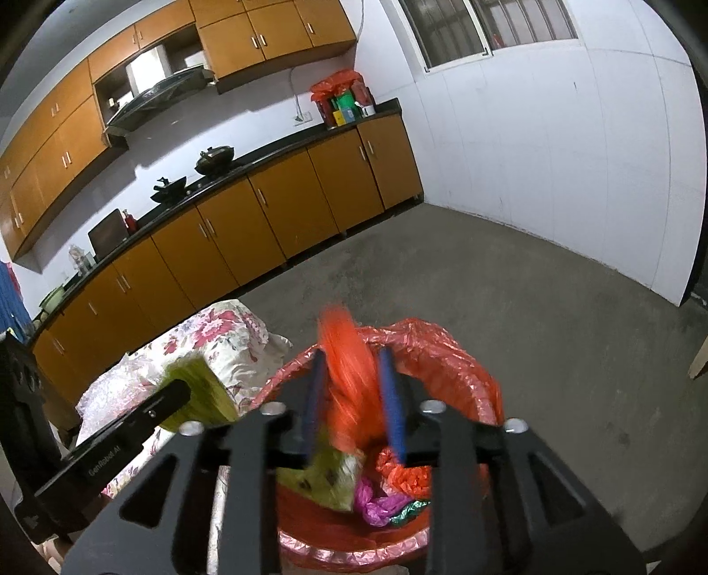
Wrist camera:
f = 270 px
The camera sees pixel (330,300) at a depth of 55.1 in.
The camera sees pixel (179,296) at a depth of 63.9 in.
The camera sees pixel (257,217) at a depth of 65.0 in.
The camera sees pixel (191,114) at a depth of 62.1 in.
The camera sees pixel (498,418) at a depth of 8.2 in.
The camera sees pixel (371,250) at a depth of 67.1 in.
